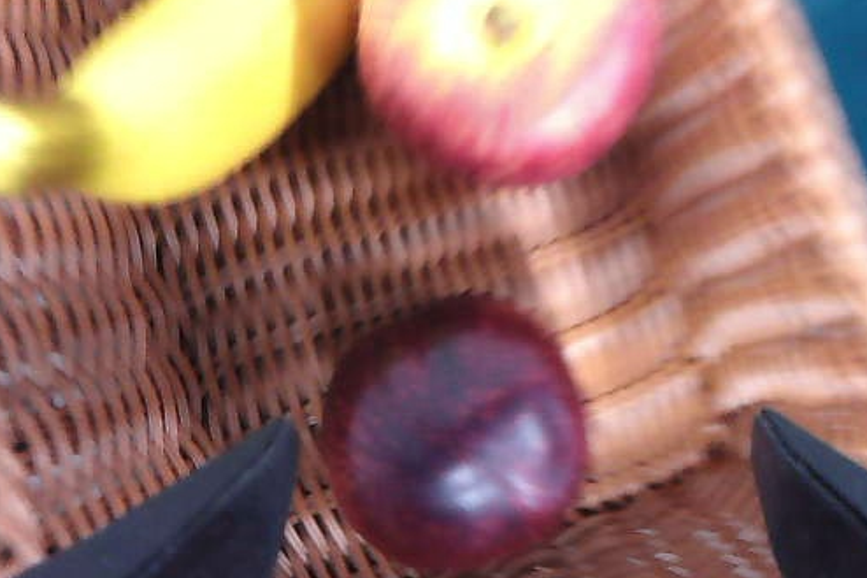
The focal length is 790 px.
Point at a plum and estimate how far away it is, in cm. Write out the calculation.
Location: (455, 429)
Edges: (330, 484), (576, 391)
Apparent span = sqrt((576 - 330)^2 + (484 - 391)^2) = 263 px
True span ≈ 5.5 cm
Distance from the camera = focal length * true span / apparent span = 790 * 5.5 / 263 = 16.5 cm
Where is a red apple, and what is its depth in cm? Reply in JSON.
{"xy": [506, 18], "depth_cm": 16.3}
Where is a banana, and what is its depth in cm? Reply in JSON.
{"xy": [218, 51], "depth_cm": 16.8}
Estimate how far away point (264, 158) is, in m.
0.219
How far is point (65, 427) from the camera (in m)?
0.166
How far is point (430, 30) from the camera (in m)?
0.163
